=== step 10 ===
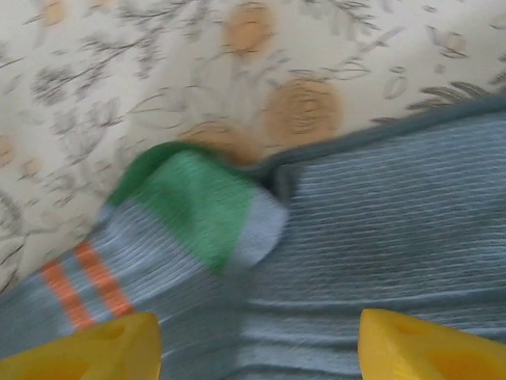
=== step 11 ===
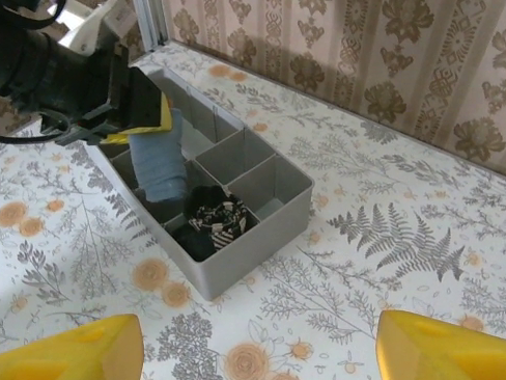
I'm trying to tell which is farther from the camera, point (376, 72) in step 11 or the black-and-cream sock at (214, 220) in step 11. point (376, 72) in step 11
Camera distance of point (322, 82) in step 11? 666 millimetres
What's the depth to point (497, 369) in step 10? 67 millimetres
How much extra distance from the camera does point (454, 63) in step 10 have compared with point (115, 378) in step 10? 68 millimetres
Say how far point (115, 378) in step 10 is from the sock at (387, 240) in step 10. 97 millimetres
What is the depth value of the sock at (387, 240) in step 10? 135 millimetres
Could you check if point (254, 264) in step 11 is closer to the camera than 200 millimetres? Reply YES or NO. NO
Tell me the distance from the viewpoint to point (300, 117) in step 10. 151 millimetres
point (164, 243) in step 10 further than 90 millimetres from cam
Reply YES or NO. YES
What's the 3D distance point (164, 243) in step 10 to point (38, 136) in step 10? 84 millimetres
